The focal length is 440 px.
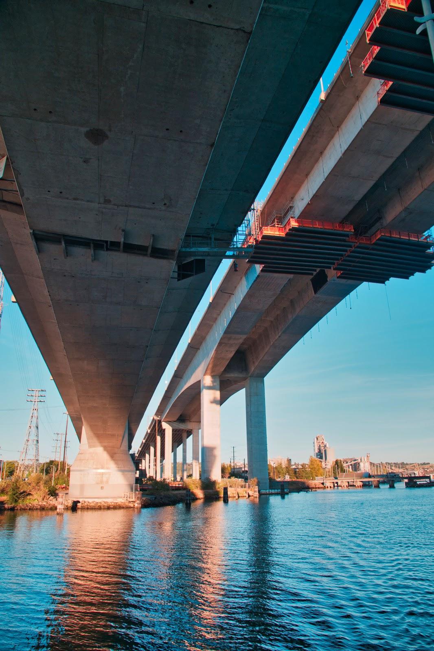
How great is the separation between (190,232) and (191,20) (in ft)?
31.9

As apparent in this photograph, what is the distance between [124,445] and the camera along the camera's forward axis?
4209cm

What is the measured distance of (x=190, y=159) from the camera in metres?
10.7

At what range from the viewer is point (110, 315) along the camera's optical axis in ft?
61.7

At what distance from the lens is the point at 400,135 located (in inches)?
918

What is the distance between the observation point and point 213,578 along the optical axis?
1291 centimetres

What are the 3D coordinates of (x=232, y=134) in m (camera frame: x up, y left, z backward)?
(5.67, -0.45, -13.20)

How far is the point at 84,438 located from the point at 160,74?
37858 mm

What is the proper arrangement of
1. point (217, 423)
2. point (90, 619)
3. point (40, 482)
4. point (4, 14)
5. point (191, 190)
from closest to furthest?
1. point (4, 14)
2. point (90, 619)
3. point (191, 190)
4. point (40, 482)
5. point (217, 423)

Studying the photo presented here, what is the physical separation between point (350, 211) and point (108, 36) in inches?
1032

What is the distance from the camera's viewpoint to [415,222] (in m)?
31.2

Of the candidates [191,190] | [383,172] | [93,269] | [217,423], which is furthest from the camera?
[217,423]

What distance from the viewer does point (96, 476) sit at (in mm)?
40469

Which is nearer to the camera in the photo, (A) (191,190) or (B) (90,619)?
(B) (90,619)

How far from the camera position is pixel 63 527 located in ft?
84.7

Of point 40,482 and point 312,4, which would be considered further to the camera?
point 40,482

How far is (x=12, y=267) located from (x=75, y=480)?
26.1 meters

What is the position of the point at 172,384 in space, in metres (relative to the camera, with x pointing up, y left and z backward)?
(-10.26, 7.79, -77.06)

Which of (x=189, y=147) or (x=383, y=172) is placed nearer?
(x=189, y=147)

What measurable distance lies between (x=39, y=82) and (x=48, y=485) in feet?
155

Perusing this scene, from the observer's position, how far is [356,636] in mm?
8383

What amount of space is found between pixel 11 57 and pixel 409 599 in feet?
48.7

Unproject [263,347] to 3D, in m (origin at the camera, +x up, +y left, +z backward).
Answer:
(-2.77, -5.77, -55.53)
